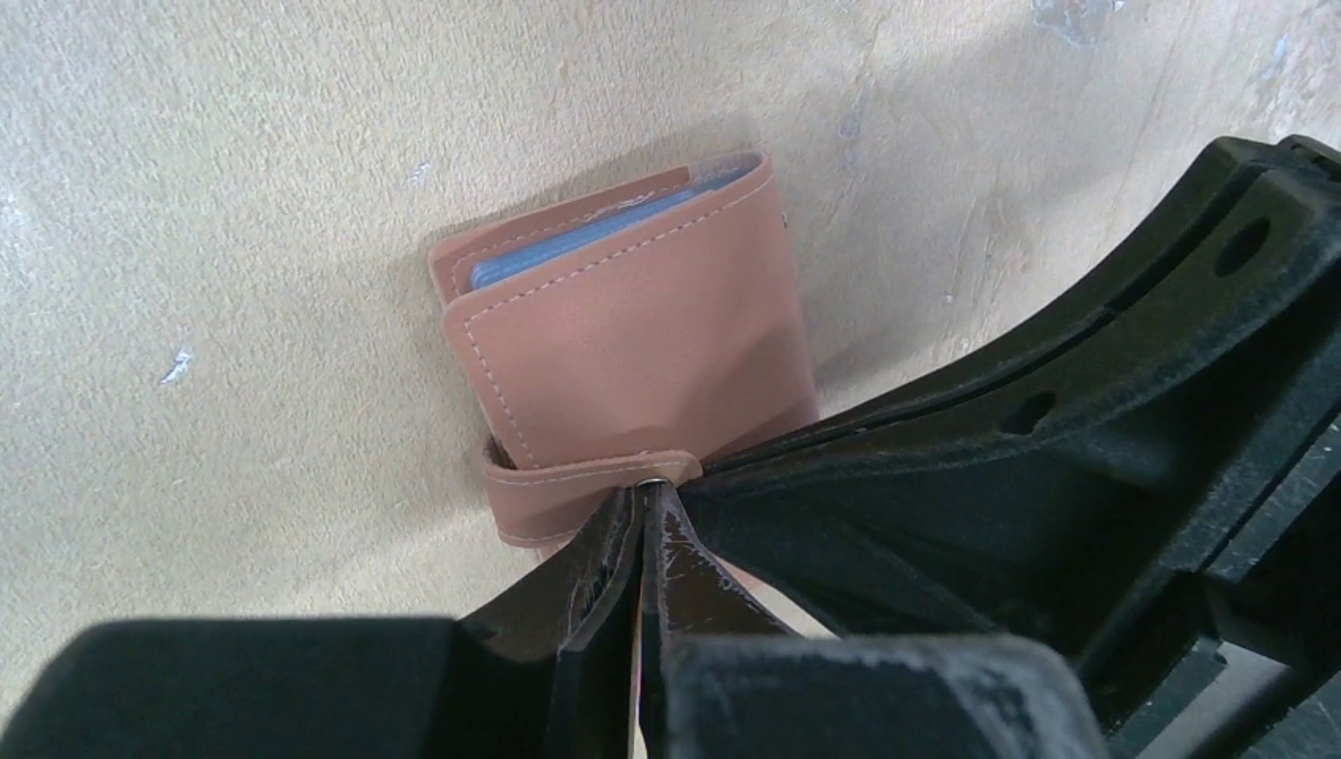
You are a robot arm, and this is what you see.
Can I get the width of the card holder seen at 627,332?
7.3 centimetres or so.
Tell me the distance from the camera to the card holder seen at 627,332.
Close to 13.7 centimetres.
